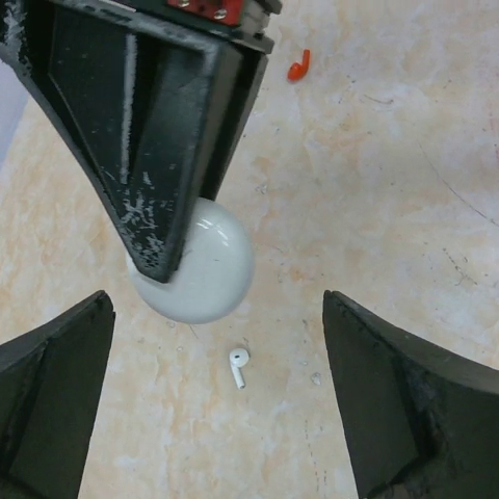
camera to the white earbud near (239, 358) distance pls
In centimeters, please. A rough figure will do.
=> 34
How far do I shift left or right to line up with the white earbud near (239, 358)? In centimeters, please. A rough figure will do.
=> 2 to the right
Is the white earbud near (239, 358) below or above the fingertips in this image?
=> below
